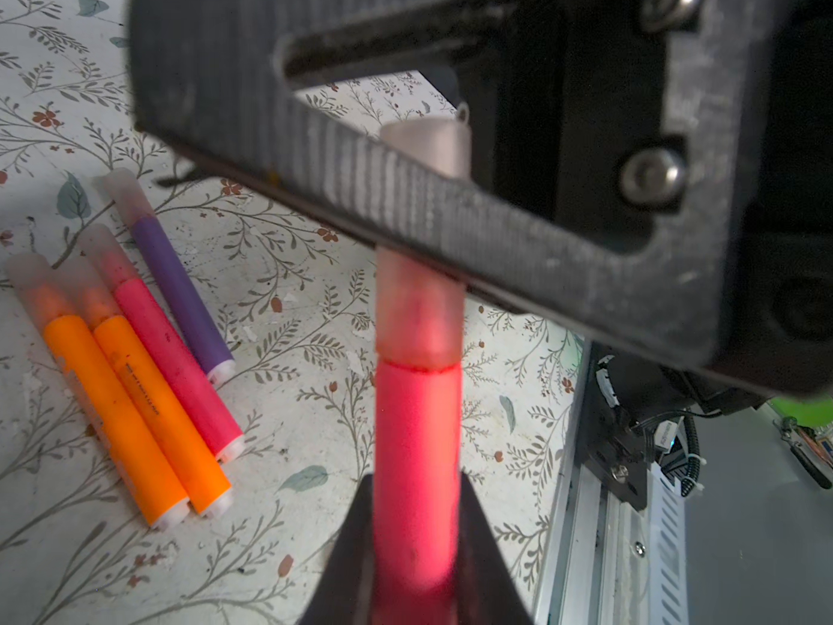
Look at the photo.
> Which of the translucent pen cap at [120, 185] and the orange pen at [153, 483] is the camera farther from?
the translucent pen cap
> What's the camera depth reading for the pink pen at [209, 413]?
190 mm
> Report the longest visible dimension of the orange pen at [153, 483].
137 mm
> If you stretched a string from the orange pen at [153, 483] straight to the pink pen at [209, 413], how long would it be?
33 mm
